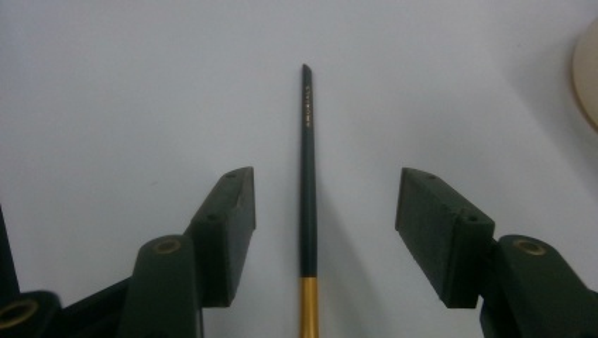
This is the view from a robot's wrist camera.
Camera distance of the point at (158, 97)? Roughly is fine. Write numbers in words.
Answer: one hundred fifty-nine millimetres
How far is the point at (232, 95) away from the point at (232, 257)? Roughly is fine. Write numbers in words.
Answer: one hundred eleven millimetres
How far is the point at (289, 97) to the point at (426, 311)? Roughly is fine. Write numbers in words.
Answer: one hundred twenty-three millimetres
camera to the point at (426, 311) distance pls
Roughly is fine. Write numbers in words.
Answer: one hundred thirty-eight millimetres
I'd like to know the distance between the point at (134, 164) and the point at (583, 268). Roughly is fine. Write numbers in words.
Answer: two hundred twenty-four millimetres
